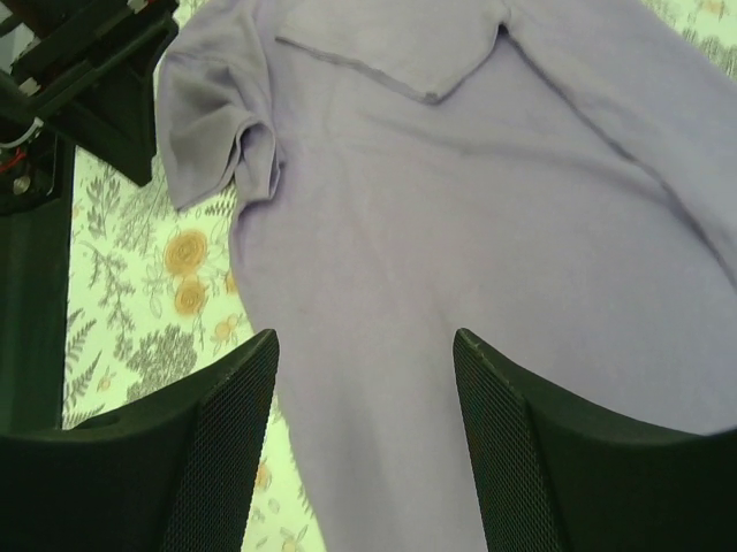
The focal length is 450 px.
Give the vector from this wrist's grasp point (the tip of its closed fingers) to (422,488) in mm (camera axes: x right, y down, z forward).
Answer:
(32, 101, 112)

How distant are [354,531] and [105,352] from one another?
0.771 ft

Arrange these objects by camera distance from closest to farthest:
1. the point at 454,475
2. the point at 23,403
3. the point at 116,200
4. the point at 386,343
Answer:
1. the point at 454,475
2. the point at 386,343
3. the point at 23,403
4. the point at 116,200

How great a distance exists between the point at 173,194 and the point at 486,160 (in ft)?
0.856

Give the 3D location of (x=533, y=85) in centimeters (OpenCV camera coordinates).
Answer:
(12.4, -14.8, 33.9)

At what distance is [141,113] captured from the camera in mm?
292

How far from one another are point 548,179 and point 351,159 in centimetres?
14.6

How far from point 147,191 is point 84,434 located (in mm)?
383

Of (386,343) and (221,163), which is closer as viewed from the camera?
(386,343)

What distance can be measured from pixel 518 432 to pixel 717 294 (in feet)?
0.799

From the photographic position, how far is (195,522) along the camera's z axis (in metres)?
0.081

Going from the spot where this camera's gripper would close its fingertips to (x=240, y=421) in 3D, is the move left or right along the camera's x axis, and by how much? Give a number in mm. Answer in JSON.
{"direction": "left", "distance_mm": 29}

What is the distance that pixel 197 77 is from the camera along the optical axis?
433mm

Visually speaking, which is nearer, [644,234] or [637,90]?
[644,234]

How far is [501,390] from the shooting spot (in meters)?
0.096

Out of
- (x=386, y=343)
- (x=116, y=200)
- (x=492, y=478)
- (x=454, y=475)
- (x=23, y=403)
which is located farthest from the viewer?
(x=116, y=200)

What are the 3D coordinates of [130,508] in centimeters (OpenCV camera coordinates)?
(-3.2, 3.1, 6.1)

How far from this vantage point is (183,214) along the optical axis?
380mm

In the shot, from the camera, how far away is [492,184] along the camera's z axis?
31.7cm

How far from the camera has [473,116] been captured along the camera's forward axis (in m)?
0.340

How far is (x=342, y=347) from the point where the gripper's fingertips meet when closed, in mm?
156

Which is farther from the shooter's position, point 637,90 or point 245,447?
point 637,90

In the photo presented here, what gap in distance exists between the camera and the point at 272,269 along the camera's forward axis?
337 millimetres

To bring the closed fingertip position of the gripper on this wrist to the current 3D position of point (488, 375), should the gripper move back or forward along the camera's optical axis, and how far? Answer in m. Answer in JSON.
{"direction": "back", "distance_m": 0.043}

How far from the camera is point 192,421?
0.080 m

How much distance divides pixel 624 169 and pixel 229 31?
1.265ft

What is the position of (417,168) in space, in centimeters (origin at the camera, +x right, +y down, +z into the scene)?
(3.6, -8.4, 33.7)
